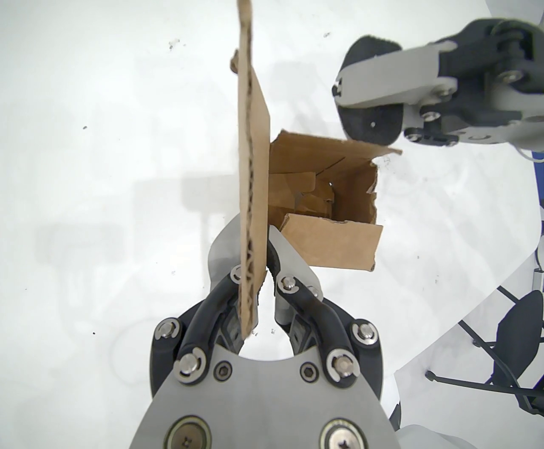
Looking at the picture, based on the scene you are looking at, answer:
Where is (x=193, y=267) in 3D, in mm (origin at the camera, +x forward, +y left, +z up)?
(197, 69, -37)

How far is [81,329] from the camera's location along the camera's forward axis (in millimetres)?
171

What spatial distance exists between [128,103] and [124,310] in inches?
7.37

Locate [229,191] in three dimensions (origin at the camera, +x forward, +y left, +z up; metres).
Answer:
(0.203, 0.035, 0.038)

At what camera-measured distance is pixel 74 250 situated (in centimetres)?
16.8

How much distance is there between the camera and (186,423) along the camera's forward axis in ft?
0.157

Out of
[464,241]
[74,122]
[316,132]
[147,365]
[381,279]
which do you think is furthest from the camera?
[464,241]

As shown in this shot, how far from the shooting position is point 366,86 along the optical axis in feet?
0.324

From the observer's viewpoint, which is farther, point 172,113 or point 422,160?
point 422,160

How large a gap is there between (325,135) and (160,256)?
218 mm

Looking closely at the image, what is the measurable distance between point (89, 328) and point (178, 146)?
0.184 meters

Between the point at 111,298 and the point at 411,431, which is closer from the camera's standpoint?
the point at 111,298

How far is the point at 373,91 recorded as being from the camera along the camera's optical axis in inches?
3.83

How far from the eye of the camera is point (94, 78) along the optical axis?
0.166 m

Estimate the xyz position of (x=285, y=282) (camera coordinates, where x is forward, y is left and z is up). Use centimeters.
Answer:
(8.8, -0.9, -2.3)

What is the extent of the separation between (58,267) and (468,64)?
0.972 feet

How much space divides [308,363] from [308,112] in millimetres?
239

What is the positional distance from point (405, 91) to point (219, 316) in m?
0.128

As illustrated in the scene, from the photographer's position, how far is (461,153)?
0.295 metres

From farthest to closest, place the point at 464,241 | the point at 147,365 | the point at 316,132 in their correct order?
the point at 464,241
the point at 316,132
the point at 147,365

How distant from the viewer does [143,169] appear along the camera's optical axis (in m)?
0.180

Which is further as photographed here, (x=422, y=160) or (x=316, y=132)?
(x=422, y=160)

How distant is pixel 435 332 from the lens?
0.293m
